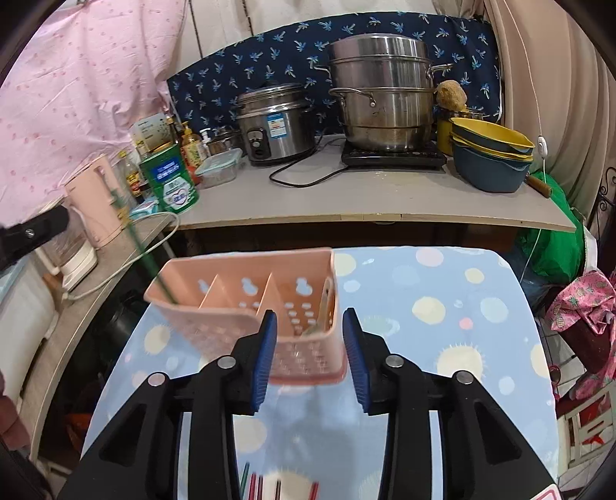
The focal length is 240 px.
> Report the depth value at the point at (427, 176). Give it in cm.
52.6
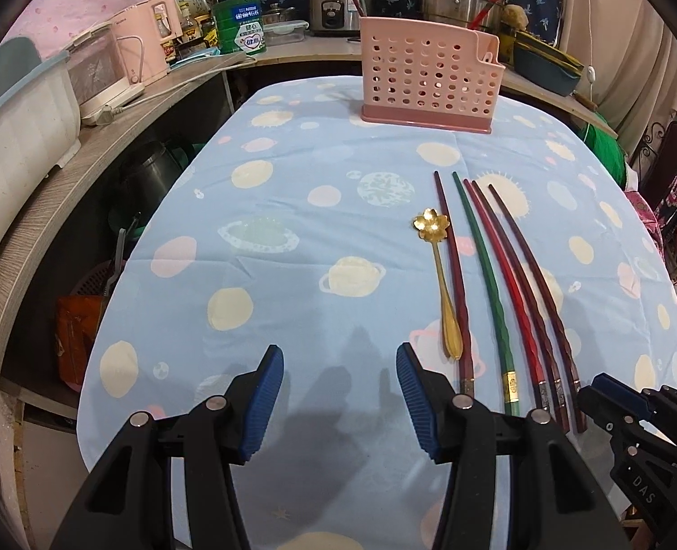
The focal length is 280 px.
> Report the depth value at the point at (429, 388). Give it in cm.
8.6
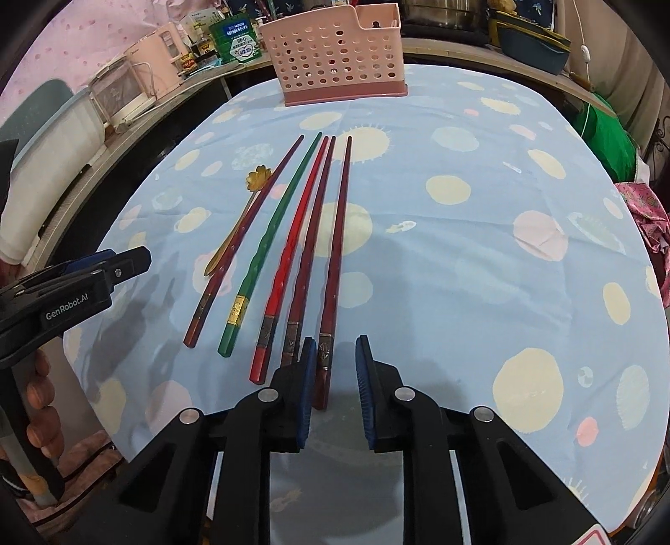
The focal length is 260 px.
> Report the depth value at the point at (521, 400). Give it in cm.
10.0
